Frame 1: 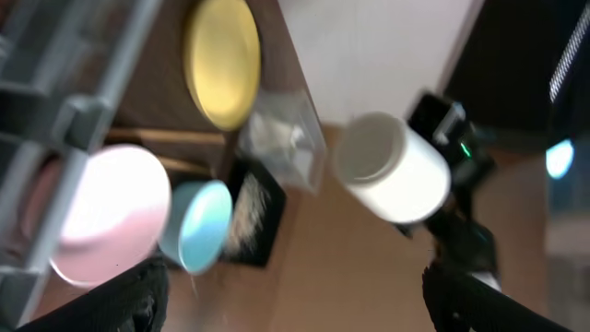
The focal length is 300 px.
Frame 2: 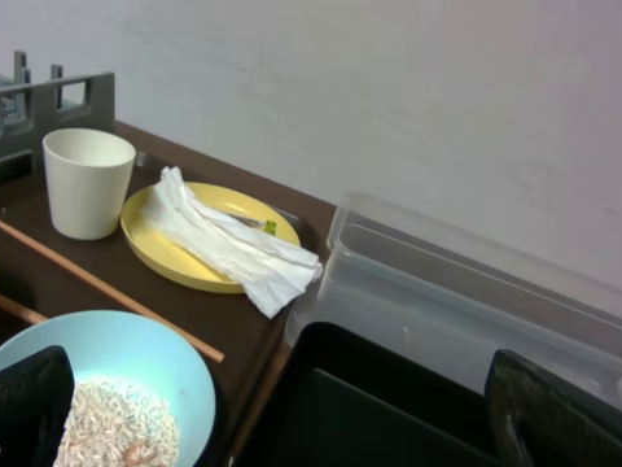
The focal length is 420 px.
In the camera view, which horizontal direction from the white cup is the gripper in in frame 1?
Left

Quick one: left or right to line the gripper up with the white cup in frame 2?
Left

